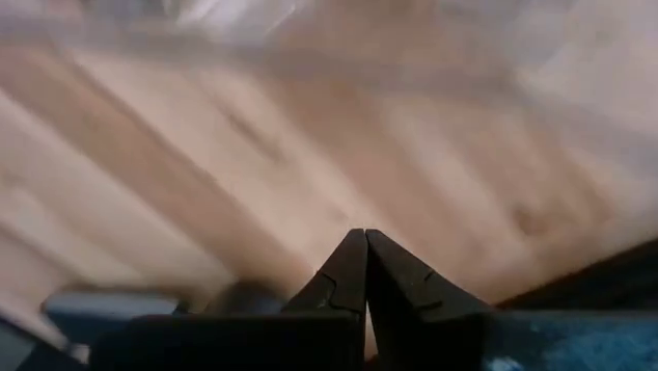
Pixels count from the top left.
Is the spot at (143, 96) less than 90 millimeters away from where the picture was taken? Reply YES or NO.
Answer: NO.
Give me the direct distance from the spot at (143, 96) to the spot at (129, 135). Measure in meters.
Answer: About 0.025 meters.
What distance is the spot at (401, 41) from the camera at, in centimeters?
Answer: About 13.7 centimeters.
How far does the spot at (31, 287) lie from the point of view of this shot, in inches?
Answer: About 9.9 inches.
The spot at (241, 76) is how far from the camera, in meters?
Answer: About 0.151 meters.
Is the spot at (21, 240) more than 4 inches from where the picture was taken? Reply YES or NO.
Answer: YES.
